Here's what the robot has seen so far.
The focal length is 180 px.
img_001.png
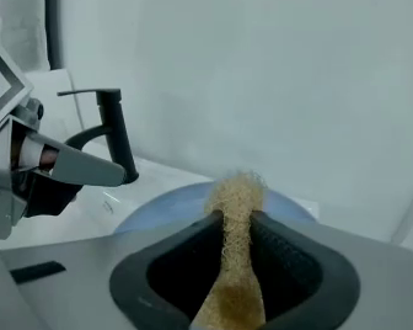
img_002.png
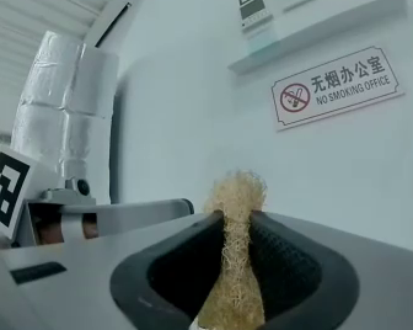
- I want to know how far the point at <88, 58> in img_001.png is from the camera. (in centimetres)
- 44.3 centimetres
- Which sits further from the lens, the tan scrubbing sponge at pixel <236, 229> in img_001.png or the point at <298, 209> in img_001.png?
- the point at <298, 209> in img_001.png
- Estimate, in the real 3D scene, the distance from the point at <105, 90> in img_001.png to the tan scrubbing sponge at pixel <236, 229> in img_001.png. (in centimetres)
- 29.5 centimetres
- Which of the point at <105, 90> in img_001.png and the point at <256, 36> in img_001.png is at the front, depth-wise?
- the point at <256, 36> in img_001.png
